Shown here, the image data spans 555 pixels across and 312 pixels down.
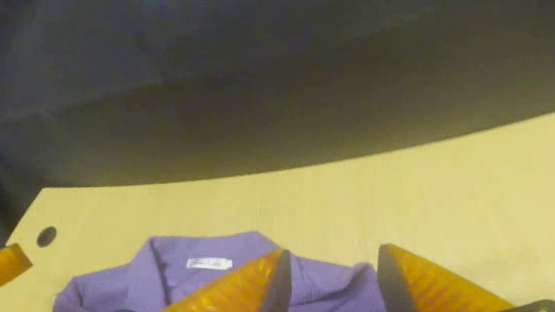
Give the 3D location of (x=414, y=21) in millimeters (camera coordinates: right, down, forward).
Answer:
(137, -151, 282)

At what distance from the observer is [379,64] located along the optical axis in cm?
32.4

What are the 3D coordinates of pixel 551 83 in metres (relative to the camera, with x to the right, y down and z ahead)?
(0.348, -0.089, 0.301)

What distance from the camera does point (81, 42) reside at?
0.361 metres

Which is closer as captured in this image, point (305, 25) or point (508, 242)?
point (508, 242)

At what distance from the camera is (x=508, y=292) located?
0.680ft

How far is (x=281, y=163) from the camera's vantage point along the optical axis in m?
0.447

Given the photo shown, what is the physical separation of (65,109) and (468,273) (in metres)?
0.586

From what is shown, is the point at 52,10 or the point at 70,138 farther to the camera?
the point at 70,138

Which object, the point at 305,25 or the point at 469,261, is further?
the point at 305,25

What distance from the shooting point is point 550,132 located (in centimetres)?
31.1

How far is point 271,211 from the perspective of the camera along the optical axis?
38.6cm

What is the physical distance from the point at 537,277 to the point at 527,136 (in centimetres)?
21.6

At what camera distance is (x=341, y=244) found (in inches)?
12.55

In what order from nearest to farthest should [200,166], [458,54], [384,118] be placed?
[458,54] → [384,118] → [200,166]

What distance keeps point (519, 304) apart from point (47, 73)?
663 millimetres

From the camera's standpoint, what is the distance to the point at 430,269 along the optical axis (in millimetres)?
119

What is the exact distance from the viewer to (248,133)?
1.372 feet

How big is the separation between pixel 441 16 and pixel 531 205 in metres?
0.244

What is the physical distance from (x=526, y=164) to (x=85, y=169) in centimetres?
69.1

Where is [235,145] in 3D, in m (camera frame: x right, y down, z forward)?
(-0.057, -0.014, 0.437)

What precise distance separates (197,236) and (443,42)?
0.382 m

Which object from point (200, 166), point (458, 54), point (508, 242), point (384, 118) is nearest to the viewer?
point (508, 242)
